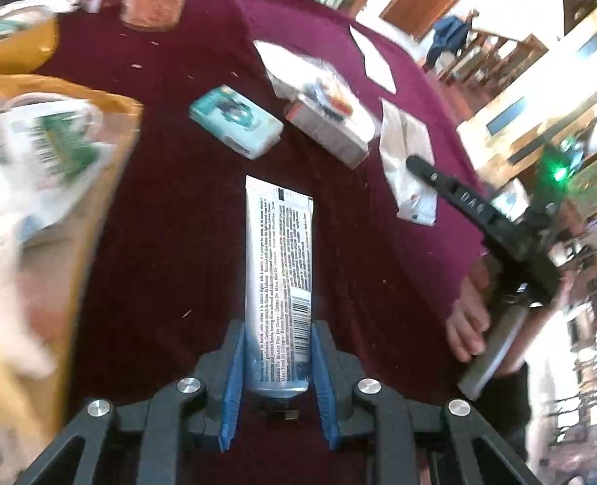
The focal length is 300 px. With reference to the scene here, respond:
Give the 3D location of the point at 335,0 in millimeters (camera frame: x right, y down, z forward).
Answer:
(203, -1156, 1086)

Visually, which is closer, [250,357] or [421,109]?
[250,357]

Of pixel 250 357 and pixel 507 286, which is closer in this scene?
pixel 250 357

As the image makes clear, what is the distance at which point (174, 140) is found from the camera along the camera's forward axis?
0.233 m

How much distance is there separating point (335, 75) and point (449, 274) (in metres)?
0.329

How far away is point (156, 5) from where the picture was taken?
25.2cm

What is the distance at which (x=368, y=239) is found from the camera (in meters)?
0.293

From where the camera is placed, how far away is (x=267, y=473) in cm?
15.9

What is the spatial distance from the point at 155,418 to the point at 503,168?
2.584 m

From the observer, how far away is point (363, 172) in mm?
336

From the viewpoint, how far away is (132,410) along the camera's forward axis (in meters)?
0.065

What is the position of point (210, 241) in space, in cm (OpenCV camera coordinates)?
(-6.4, -0.1, 21.3)

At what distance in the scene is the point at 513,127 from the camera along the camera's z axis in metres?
1.643

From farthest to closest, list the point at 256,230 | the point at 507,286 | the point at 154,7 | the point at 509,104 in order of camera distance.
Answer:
1. the point at 509,104
2. the point at 154,7
3. the point at 507,286
4. the point at 256,230

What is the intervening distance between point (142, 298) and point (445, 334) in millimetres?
299

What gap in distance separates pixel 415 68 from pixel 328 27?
0.284 m

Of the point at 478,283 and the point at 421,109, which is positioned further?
the point at 421,109

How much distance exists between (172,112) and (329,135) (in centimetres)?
15.9

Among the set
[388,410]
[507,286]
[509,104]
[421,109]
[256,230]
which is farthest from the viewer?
[509,104]

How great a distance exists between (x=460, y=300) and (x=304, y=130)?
225mm

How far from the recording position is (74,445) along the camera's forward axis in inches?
1.78

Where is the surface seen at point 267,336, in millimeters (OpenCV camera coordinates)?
(-12, 36, 112)

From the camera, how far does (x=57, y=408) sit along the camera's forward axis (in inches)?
3.84
